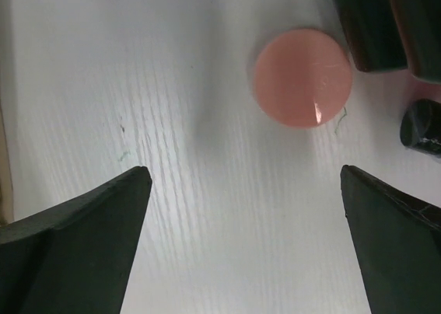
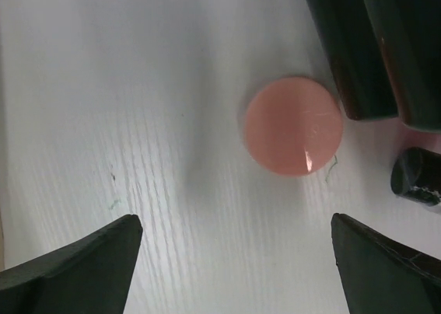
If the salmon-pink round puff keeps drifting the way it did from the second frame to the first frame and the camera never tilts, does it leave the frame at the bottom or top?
top
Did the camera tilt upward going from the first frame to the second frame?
yes
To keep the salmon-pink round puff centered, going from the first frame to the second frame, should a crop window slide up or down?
down
